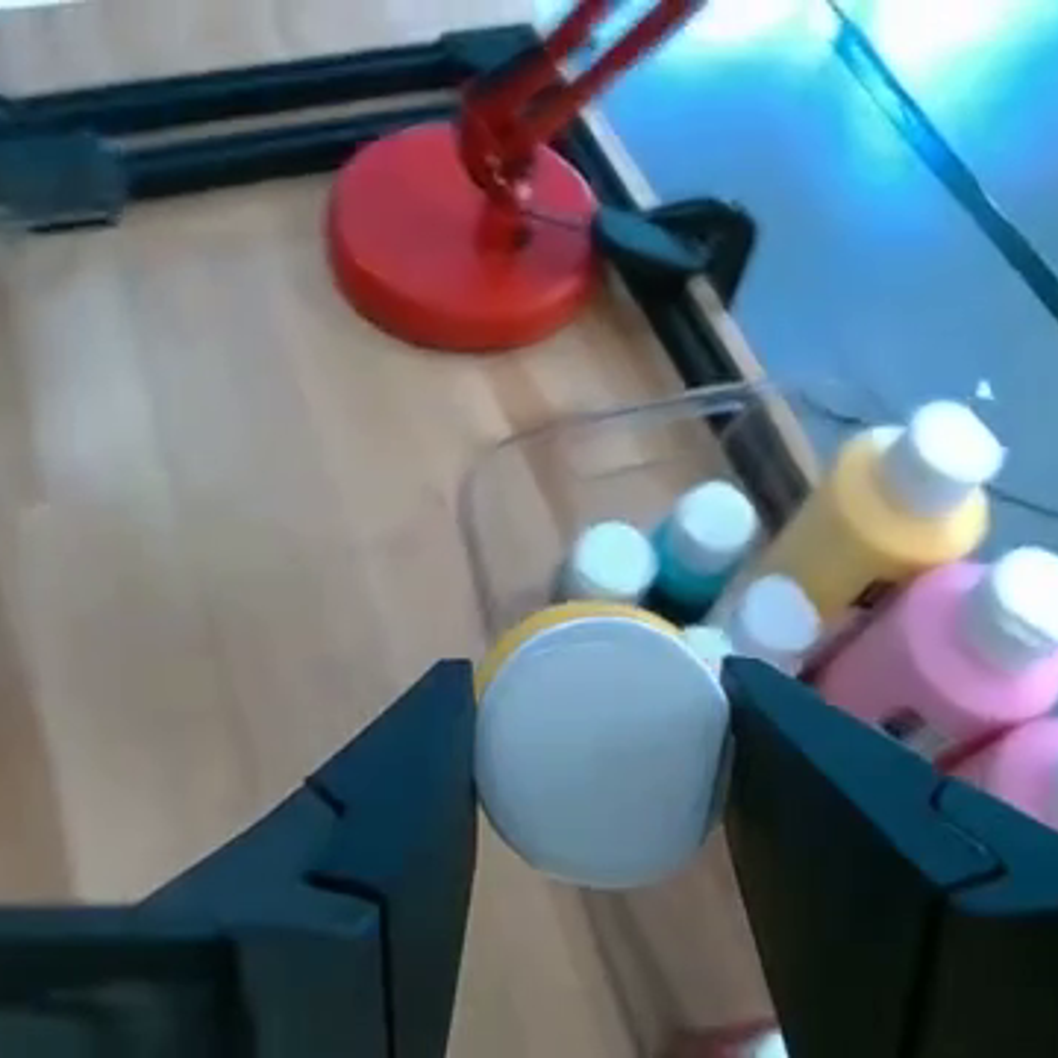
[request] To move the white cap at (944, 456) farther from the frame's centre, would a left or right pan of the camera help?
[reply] left
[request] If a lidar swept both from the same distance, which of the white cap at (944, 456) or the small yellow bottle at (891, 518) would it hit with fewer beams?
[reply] the white cap
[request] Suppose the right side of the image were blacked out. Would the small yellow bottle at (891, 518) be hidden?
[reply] yes
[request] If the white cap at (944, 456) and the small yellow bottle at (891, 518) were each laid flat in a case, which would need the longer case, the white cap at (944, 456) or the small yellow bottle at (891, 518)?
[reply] the small yellow bottle
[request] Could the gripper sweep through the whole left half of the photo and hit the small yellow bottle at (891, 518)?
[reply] no
